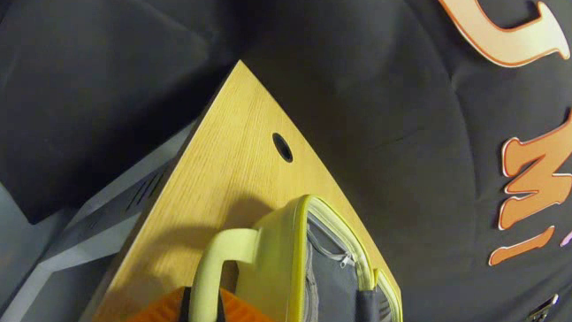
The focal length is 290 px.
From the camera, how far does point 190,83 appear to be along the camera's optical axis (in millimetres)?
489

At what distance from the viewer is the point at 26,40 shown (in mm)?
256

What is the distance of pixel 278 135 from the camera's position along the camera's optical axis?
0.472 metres

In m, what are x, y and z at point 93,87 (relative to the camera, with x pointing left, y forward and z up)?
(0.318, 0.386, 0.152)

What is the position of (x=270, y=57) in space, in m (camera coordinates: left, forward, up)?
(0.017, 0.479, 0.209)

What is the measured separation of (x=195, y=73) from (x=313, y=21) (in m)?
0.239

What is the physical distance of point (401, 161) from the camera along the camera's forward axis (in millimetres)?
601

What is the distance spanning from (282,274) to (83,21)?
0.459 metres

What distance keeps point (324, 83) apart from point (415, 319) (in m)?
1.332

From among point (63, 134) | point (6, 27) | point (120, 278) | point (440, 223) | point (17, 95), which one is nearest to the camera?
point (120, 278)

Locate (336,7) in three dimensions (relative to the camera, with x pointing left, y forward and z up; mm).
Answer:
(-101, 394, 275)

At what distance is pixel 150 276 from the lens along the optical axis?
144 mm

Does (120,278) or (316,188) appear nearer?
(120,278)

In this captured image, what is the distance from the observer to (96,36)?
13.01 inches

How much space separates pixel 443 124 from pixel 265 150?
0.386 metres

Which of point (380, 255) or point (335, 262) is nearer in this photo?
point (335, 262)

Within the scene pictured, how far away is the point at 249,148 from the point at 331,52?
0.830ft

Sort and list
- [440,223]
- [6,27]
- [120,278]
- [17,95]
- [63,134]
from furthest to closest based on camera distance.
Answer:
[440,223]
[63,134]
[17,95]
[6,27]
[120,278]

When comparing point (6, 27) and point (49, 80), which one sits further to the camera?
point (49, 80)

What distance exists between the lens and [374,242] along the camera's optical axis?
0.822 metres

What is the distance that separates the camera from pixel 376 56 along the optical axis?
0.448 m

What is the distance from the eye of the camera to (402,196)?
26.54 inches

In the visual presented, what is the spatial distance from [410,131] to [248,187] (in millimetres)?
398
